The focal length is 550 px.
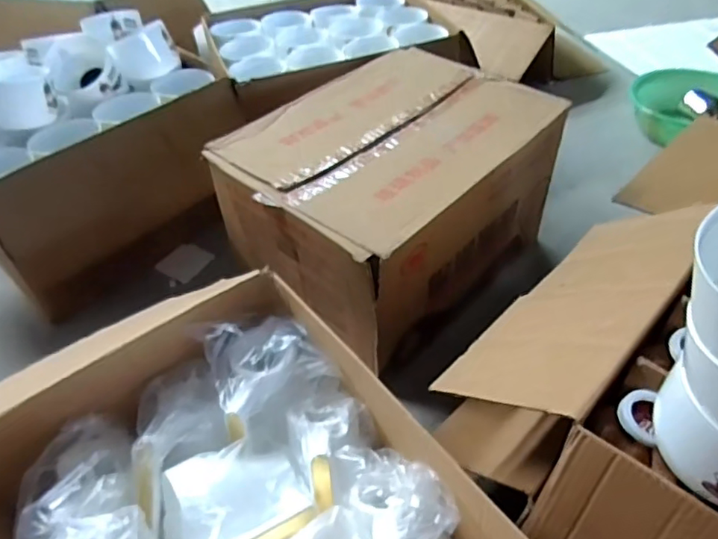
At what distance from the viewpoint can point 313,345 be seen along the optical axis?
73.6 cm

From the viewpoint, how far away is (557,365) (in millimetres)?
644

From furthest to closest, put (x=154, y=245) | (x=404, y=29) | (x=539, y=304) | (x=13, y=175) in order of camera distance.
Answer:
(x=404, y=29)
(x=154, y=245)
(x=13, y=175)
(x=539, y=304)

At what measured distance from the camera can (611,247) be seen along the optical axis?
2.910 feet

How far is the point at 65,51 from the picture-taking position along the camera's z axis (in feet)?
4.016

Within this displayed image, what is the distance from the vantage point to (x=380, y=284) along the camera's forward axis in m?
0.843

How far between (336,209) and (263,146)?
0.811ft

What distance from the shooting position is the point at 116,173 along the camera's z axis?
120.7cm

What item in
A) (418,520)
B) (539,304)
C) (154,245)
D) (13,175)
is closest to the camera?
(418,520)

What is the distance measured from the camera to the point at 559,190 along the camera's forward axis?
1408 mm

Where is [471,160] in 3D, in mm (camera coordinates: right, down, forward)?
(198, -192, 970)

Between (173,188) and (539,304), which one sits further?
(173,188)

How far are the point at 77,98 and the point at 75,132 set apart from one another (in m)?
0.131

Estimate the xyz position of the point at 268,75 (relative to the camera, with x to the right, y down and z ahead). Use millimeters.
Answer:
(-216, -462, 1316)

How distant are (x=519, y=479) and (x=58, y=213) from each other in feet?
3.362

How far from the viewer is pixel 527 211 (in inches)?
47.04

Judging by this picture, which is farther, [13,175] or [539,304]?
[13,175]

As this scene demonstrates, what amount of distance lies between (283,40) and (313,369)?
3.440ft

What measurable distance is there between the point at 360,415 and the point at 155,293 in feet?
2.528

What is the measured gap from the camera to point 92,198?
119.8 cm

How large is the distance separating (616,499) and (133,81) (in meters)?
1.266

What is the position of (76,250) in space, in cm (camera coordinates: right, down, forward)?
(-62.5, -4.2, 121.9)

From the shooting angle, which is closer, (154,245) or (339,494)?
(339,494)
